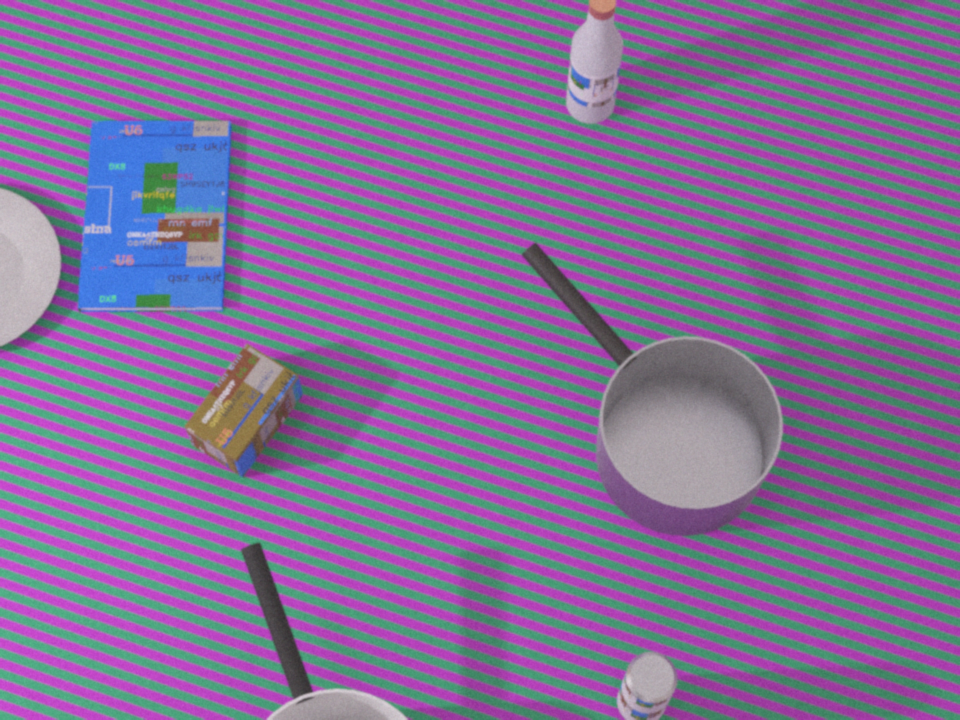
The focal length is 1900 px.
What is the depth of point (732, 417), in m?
2.20
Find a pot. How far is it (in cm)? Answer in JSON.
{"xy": [677, 423], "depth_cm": 219.3}
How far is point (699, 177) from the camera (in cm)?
231.4
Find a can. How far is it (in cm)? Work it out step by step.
Pixel: (647, 687)
Edges: (623, 679), (670, 696)
Apparent size = sqrt((670 - 623)^2 + (696 - 679)^2) = 50 px
Physical size: about 5.1 cm
Depth = focal length * physical size / apparent size = 1900 * 5.1 / 50 = 193.8 cm
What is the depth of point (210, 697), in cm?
207.7
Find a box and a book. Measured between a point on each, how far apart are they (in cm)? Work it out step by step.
Box: pixel (244, 410), depth: about 212.9 cm
Book: pixel (155, 217), depth: about 227.5 cm
Difference in the image plane: about 26.0 cm
Depth difference = 227.5 - 212.9 = 14.6 cm
Distance = sqrt(difference in the image plane^2 + depth difference^2) = sqrt(26.0^2 + 14.6^2) = 29.8 cm
